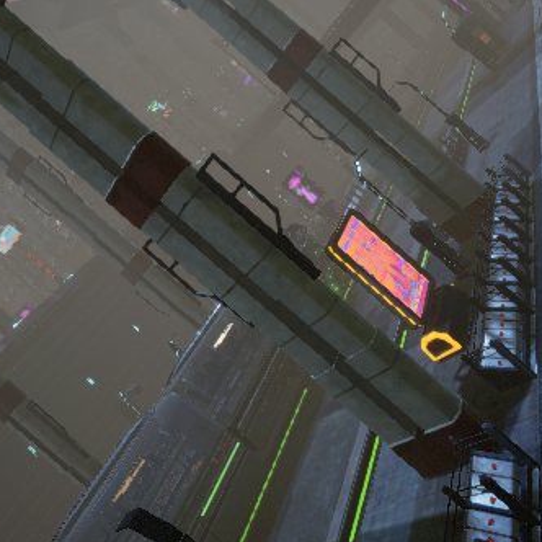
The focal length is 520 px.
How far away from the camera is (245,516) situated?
20.3 m

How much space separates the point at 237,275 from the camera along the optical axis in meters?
12.2

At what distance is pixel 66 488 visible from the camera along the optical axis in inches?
1300

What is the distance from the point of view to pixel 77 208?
28.4 m

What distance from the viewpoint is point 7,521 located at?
3016 centimetres

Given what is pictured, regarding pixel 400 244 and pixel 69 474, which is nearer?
pixel 69 474

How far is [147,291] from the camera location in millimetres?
30195

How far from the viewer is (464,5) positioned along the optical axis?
44827mm

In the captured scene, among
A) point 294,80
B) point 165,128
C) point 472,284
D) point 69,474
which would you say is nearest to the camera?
point 472,284

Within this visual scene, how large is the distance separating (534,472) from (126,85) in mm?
75484

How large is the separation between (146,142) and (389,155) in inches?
481

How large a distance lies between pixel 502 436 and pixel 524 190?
39.4ft

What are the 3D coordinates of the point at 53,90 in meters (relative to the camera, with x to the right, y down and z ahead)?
(-4.79, -3.97, 10.67)

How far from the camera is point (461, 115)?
4150 centimetres

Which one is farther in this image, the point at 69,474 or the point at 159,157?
the point at 69,474

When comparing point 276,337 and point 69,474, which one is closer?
point 276,337

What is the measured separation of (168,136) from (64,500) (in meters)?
56.2

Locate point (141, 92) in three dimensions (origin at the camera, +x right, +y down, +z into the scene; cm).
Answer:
(-1946, -2677, 7397)

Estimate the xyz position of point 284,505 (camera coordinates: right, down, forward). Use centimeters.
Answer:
(37, 874, 2069)

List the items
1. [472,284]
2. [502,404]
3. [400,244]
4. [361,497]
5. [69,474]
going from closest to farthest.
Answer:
[502,404] → [361,497] → [472,284] → [69,474] → [400,244]

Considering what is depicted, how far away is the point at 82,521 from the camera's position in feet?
108

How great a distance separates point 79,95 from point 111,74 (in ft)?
234

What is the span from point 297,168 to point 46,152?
27.2 metres
